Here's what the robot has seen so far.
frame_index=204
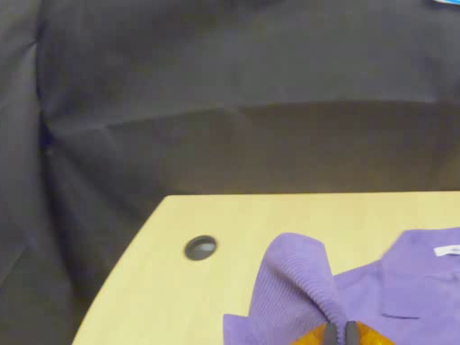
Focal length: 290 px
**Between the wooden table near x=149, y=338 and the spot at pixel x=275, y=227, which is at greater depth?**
spot at pixel x=275, y=227

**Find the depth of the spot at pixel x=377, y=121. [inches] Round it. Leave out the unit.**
16

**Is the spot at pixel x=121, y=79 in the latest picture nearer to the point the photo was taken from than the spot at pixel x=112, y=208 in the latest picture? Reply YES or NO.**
YES

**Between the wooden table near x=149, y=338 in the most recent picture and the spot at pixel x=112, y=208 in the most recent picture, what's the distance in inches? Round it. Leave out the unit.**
20

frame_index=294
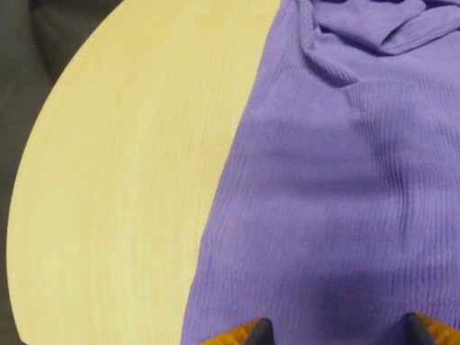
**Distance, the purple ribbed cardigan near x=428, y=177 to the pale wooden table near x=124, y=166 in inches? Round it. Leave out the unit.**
8

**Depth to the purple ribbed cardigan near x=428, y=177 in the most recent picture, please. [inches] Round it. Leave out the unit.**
5

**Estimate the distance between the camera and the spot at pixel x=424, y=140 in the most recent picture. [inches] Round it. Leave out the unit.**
6

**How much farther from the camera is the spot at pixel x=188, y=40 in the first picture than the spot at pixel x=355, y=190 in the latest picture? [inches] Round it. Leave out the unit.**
12

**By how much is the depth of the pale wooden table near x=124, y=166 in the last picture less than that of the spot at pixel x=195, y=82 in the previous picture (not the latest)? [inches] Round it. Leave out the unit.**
10

